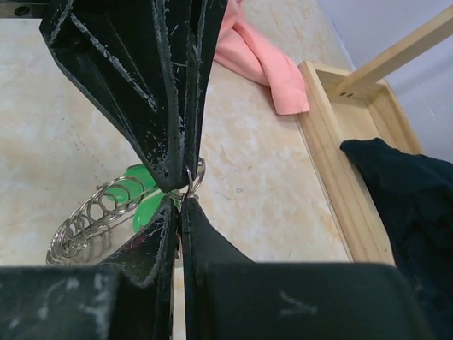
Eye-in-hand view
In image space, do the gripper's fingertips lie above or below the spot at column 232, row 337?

Above.

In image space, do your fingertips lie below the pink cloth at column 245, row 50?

Yes.

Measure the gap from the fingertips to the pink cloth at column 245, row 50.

35.8 centimetres.

